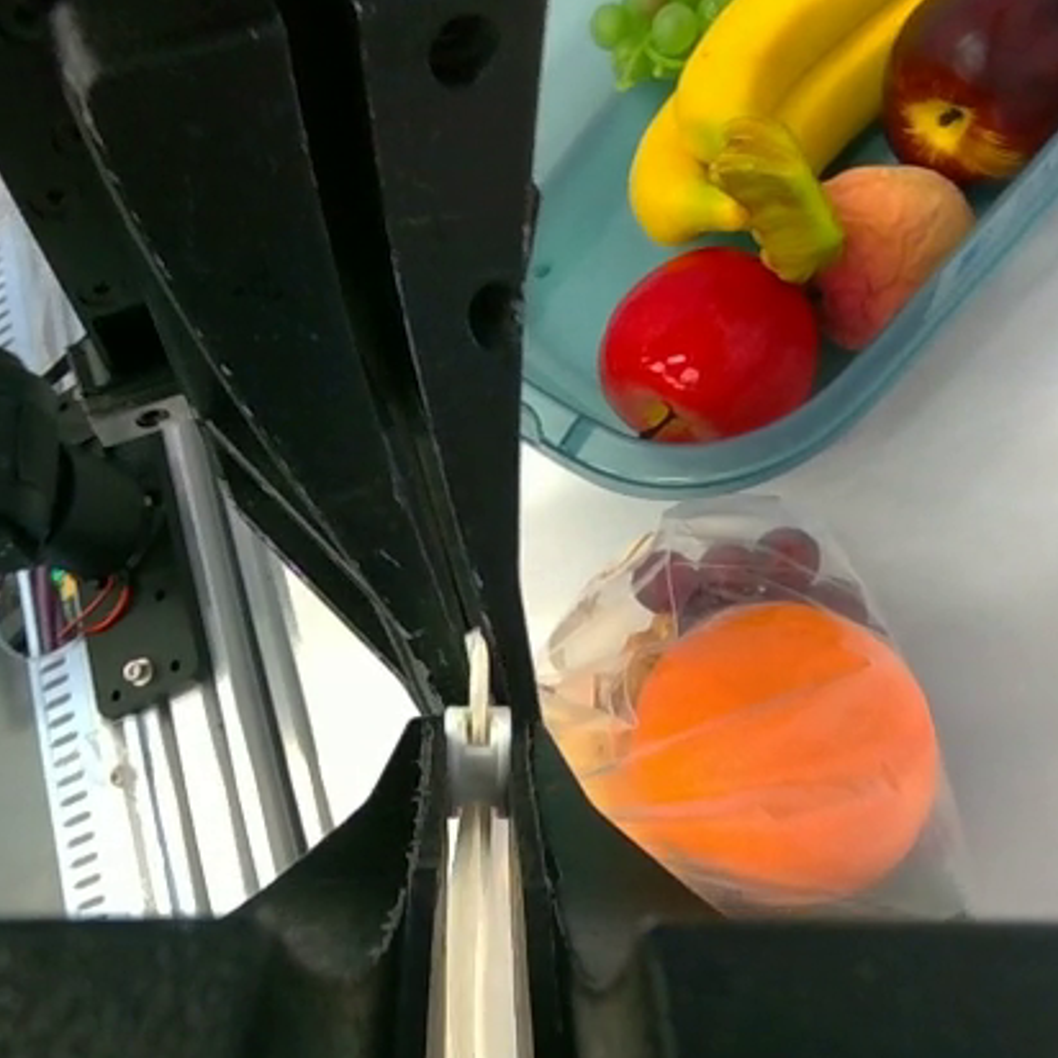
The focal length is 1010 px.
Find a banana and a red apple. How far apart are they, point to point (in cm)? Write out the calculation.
Banana: pixel (771, 68), depth ~ 37.0 cm
Red apple: pixel (710, 345), depth ~ 35.5 cm
Difference across the image ~ 11.1 cm
Depth difference = 37.0 - 35.5 = 1.5 cm
Total distance = sqrt(difference across the image**2 + depth difference**2) = sqrt(11.1**2 + 1.5**2) = 11.2 cm
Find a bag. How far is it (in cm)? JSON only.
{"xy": [620, 661], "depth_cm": 26.5}
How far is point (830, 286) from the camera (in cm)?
35.8
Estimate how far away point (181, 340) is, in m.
0.144
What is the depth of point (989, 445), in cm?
37.7
